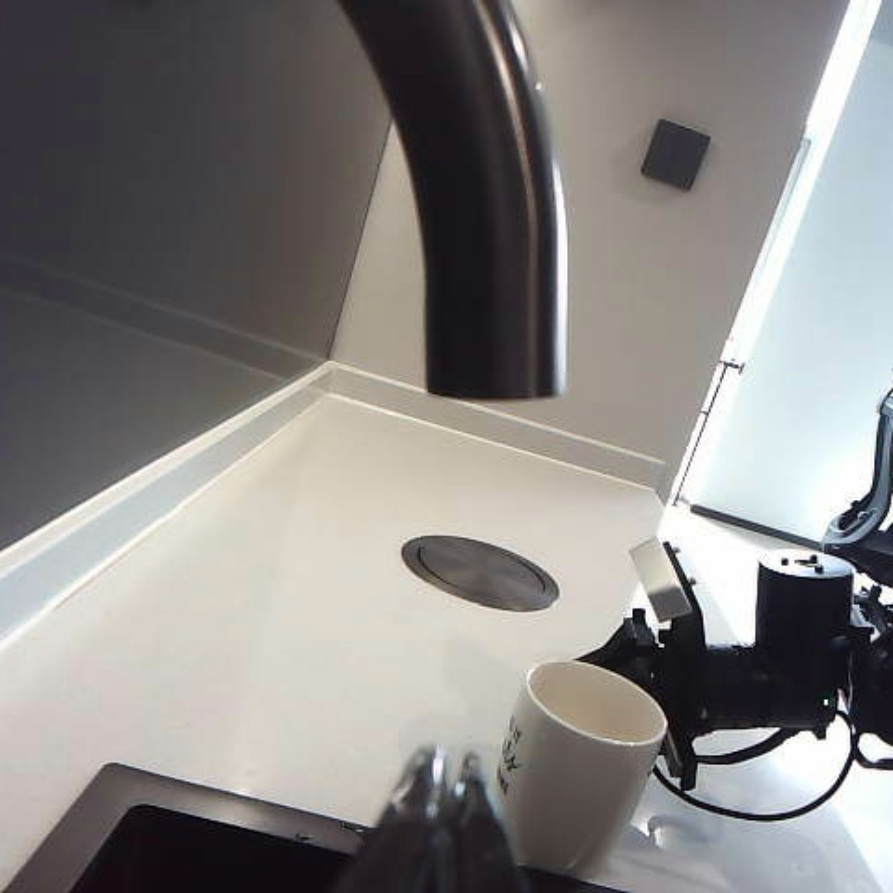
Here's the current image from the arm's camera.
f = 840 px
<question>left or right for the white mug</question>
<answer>Right, no doubt.</answer>
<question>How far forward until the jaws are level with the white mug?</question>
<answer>Around 306 millimetres forward.</answer>
